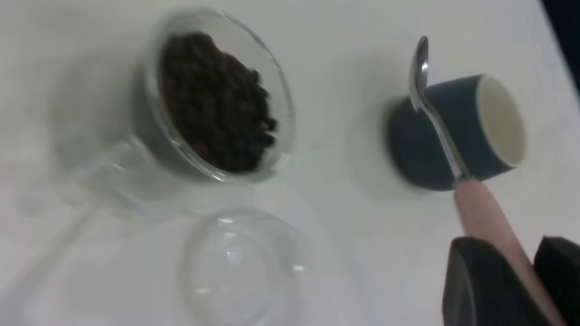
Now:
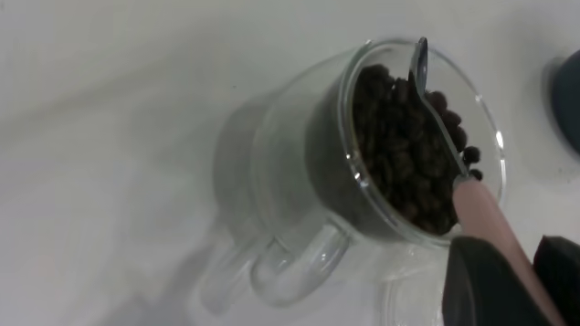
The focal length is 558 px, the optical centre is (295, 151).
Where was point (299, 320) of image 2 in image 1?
[105, 245]
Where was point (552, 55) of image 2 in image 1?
[399, 96]
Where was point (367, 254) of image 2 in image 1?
[186, 209]
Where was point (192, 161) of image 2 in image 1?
[36, 90]
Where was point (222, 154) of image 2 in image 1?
[66, 93]
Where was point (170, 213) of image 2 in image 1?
[3, 127]
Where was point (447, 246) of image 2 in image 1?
[223, 178]
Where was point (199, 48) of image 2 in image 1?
[67, 3]
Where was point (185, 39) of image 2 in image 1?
out of view
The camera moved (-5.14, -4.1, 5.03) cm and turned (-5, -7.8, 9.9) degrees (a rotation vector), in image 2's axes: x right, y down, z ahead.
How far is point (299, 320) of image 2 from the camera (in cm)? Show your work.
Same point in image 1: (105, 245)
Lens distortion: small
Corrected for the turn = (105, 245) rotated by (5, 7.8, -9.9) degrees = (202, 217)
Shift in y = 217 - 320 = -103 px
Pixels from centre = 217 - 151 = 66 px
Depth = (focal length * move down - pixels from centre * move ahead) / shift = (558 * (-4.1) - 66 * 5.03) / (-103) = (-2287.8 - 331.98) / (-103) = -2619.78 / (-103) = 25.4 cm
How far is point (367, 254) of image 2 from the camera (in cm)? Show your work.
Same point in image 1: (186, 209)
Lens distortion: small
Corrected for the turn = (186, 209) rotated by (5, 7.8, -9.9) degrees = (271, 171)
Shift in x = 271 - 367 = -96 px
Pixels from centre = 271 - 295 = -24 px
Depth = (focal length * move right - pixels from centre * move ahead) / shift = (558 * (-5.14) - (-24) * 5.03) / (-96) = (-2868.12 - (-120.72)) / (-96) = -2747.4 / (-96) = 28.6 cm
